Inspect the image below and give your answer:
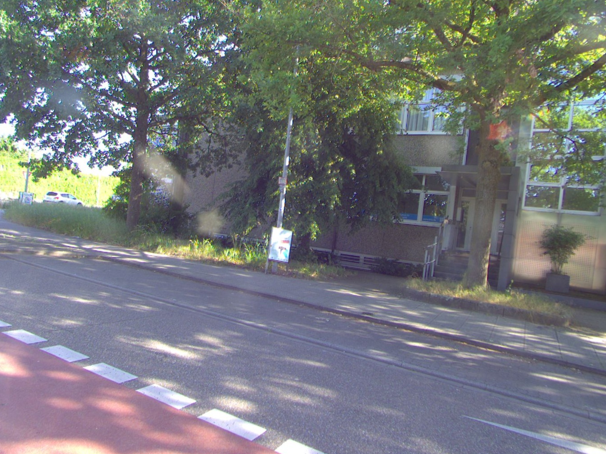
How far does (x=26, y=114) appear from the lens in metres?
16.4

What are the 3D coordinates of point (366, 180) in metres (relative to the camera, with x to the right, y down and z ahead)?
(2.10, -1.49, 15.04)

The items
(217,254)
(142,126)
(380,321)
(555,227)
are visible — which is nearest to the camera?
(380,321)

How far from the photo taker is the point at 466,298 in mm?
10366

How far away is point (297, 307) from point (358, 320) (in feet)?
3.93

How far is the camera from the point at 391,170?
594 inches

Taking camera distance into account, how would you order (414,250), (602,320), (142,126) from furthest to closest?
(414,250) > (142,126) > (602,320)

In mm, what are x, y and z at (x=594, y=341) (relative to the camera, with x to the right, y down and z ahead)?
(5306, 2020, 8635)

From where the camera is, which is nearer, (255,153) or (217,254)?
(217,254)

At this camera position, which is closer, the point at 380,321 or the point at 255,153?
the point at 380,321

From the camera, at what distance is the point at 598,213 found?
16.8 m

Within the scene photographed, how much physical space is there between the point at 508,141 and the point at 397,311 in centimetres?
390

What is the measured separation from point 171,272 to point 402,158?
32.3 feet

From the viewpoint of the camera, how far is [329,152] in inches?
561

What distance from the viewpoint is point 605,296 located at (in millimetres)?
15715

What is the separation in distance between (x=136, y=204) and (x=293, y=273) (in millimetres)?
7346

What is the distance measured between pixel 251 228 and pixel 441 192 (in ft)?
39.7

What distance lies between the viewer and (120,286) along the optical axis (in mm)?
8444

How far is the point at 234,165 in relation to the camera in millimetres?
23653

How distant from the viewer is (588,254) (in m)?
16.7

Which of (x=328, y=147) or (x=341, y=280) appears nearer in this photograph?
(x=341, y=280)

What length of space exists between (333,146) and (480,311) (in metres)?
6.86

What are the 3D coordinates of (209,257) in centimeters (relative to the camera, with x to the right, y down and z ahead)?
(-285, 89, 1319)
